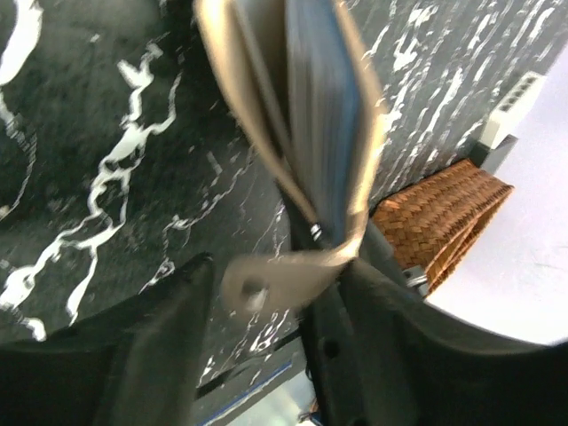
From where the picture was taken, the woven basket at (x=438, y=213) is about 41 centimetres away.
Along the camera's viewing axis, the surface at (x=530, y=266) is 71 centimetres out.
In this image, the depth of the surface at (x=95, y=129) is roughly 13 centimetres.
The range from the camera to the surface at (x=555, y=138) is 66 centimetres.
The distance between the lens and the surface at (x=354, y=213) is 13 centimetres.
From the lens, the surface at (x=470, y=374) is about 5 centimetres away.
